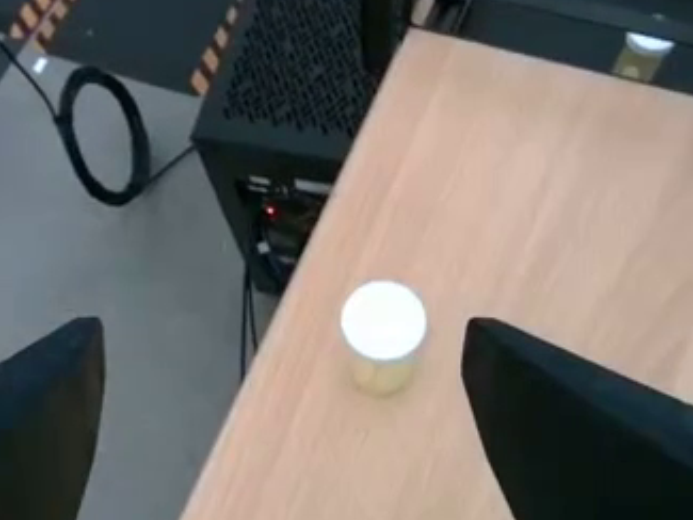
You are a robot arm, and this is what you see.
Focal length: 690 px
the point at <47, 414> range from camera - 7.7 cm.
sensor-to-point at <207, 160> distance - 86.7 cm.
the point at <129, 425> distance from lens - 121.6 cm.
